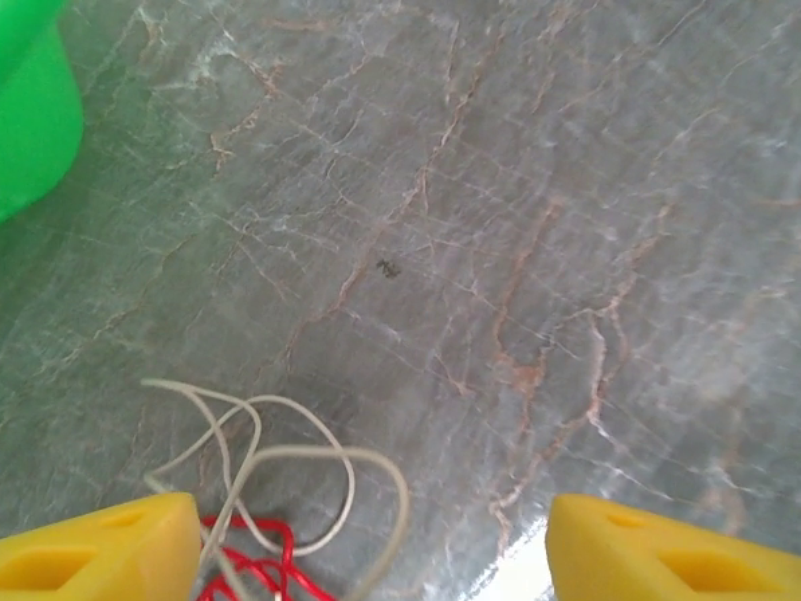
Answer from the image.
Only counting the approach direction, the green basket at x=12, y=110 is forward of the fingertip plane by 6.5 cm.
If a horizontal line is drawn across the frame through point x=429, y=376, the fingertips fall below it.
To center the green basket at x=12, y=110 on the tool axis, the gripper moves 8.7 cm to the left and 6.3 cm up.
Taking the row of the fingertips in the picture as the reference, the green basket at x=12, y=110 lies above it.
